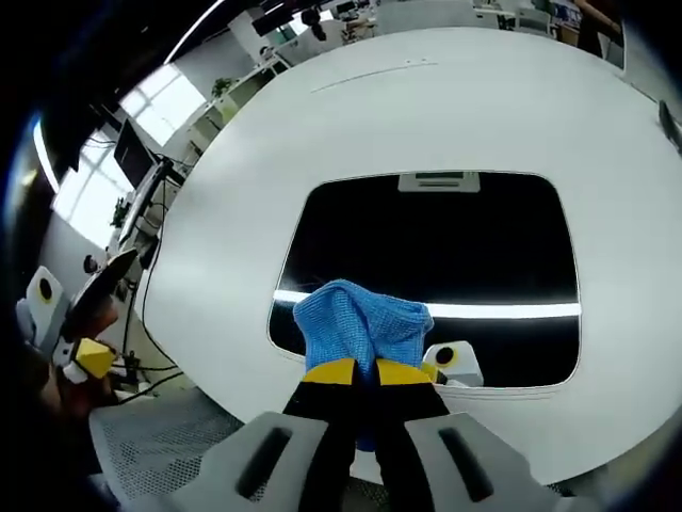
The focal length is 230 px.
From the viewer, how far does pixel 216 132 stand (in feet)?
12.004

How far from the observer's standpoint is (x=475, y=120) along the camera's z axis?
0.625ft

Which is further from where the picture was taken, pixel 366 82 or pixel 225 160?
pixel 225 160

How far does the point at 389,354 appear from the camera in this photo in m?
0.108

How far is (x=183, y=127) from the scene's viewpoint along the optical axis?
10.152 ft

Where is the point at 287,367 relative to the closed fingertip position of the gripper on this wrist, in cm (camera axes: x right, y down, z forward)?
(-6.3, 2.9, 2.8)

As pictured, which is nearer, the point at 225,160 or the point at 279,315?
the point at 279,315

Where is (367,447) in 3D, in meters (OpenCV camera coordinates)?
(0.007, 0.095, 0.084)

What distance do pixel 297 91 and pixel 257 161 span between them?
28.7 centimetres

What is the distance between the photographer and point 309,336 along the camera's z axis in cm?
12.2

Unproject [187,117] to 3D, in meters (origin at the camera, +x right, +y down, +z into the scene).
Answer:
(-3.520, -3.017, 3.039)

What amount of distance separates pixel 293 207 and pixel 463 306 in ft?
0.610

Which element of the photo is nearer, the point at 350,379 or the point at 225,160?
the point at 350,379

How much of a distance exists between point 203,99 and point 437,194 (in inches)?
221.60

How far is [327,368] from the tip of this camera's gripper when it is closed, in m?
0.039

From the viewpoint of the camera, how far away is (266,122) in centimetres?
39.3

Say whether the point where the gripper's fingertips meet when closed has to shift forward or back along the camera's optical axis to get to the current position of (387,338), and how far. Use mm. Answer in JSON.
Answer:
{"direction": "back", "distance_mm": 19}

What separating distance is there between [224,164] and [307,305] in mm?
415

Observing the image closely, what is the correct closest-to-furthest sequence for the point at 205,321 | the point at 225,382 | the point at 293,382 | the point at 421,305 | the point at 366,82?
1. the point at 421,305
2. the point at 293,382
3. the point at 225,382
4. the point at 205,321
5. the point at 366,82

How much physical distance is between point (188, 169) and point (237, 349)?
5.278 metres

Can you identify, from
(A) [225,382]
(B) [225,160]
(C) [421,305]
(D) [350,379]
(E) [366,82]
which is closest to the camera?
(D) [350,379]

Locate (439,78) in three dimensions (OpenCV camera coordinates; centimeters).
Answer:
(14.1, -29.5, 25.5)

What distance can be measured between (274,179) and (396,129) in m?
0.166

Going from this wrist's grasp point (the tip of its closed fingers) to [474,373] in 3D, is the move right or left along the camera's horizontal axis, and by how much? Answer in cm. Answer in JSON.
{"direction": "right", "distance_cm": 6.1}

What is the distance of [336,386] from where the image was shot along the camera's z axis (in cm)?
8.3

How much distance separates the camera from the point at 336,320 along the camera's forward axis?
115mm

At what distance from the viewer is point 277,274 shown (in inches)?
7.78
